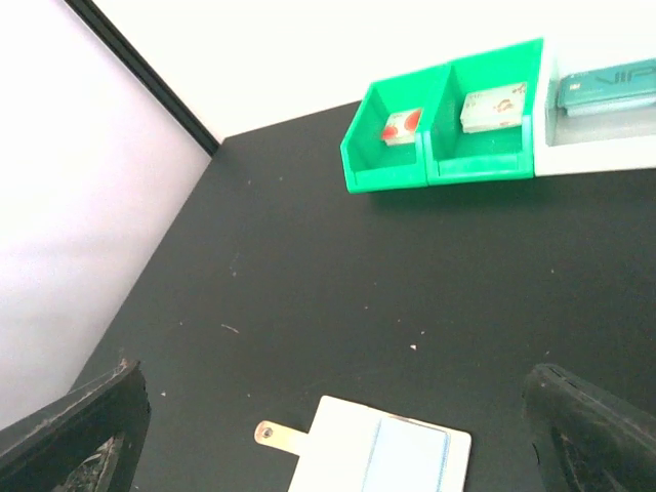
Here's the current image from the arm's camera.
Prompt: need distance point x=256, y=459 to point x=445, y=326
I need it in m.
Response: About 0.25 meters

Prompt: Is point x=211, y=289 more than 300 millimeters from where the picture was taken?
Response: Yes

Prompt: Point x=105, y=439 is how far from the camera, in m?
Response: About 0.08 meters

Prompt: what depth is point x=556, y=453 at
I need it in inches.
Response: About 3 inches

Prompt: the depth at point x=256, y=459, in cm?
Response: About 43 centimeters

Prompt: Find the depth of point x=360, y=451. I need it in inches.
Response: About 15 inches

